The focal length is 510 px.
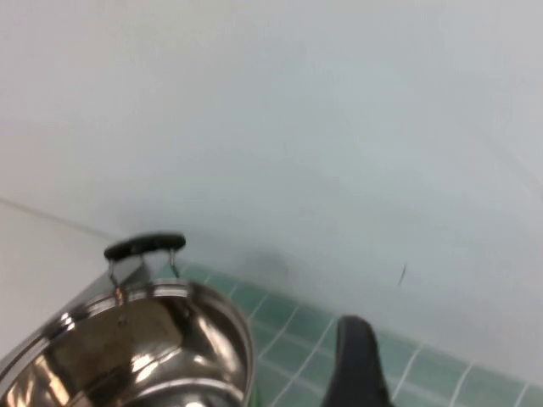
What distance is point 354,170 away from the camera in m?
0.423

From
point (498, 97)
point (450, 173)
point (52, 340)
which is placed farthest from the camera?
point (52, 340)

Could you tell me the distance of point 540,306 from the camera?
394 mm

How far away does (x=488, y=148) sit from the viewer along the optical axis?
0.340 m

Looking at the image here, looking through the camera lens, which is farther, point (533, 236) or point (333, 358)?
point (333, 358)

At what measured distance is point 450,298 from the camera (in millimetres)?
450

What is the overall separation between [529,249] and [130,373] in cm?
37.4

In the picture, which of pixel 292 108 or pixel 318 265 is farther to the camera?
pixel 318 265

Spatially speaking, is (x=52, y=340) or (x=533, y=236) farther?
(x=52, y=340)

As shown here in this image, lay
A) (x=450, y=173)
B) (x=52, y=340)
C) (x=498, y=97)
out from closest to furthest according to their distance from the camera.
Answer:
(x=498, y=97), (x=450, y=173), (x=52, y=340)

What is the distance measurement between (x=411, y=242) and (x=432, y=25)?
0.186 meters

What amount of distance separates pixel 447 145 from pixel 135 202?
0.448 metres

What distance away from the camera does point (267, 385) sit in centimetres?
52.4

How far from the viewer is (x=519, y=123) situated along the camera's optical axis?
1.041 ft

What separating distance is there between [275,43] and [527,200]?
0.211 meters

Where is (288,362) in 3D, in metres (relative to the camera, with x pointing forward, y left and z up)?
(0.541, -0.019, -0.155)

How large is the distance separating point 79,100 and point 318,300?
1.193ft

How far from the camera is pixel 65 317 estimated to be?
1.558 ft

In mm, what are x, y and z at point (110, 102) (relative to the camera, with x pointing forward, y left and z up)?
(573, 176, 125)

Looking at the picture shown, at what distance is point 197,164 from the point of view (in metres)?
0.551

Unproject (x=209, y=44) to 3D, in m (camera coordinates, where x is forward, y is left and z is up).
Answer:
(0.433, 0.050, 0.143)

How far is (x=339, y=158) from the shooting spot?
0.425 m

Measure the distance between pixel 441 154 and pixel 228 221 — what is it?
0.919ft
